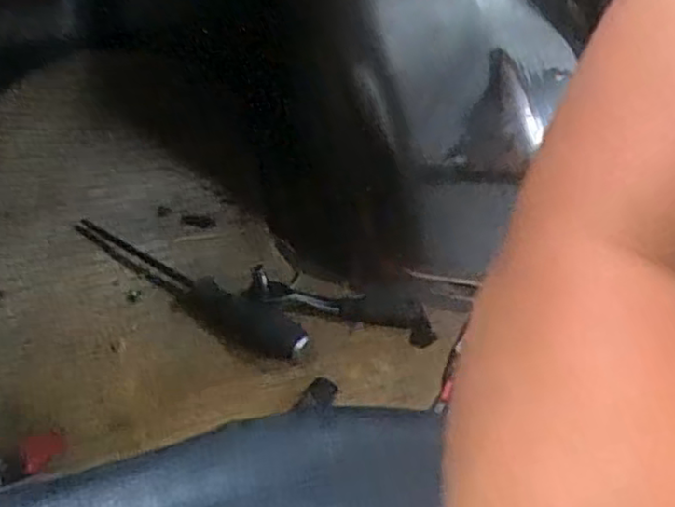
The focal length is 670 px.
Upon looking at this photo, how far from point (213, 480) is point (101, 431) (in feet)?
0.941

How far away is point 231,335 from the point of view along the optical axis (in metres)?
0.573

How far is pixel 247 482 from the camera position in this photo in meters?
0.264

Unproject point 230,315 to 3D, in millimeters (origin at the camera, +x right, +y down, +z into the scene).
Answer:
(-93, 54, 584)

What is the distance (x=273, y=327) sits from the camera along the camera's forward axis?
57.7 cm

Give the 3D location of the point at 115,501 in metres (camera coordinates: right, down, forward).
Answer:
(-0.086, 0.096, 0.259)

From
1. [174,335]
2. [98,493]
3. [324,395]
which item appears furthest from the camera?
[174,335]

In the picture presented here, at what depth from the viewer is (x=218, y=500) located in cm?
25.9

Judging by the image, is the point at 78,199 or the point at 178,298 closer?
the point at 178,298

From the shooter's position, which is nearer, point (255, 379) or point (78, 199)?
point (255, 379)

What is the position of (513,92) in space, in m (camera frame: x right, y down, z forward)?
(0.149, -0.136, 0.571)

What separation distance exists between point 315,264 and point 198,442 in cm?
35.2

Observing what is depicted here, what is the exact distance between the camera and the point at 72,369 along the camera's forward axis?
0.554 meters

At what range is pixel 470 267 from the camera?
23.64 inches

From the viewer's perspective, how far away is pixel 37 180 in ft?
2.260

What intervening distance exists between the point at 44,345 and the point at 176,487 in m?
0.361

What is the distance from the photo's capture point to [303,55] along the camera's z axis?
57.7 centimetres

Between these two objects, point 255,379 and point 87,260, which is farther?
point 87,260

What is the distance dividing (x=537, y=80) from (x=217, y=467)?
0.441 m

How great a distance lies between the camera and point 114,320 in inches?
23.10

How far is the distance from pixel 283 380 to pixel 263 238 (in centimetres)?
16.0

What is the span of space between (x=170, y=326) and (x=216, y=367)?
62 mm

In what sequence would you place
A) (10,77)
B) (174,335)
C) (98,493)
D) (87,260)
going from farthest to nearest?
1. (10,77)
2. (87,260)
3. (174,335)
4. (98,493)
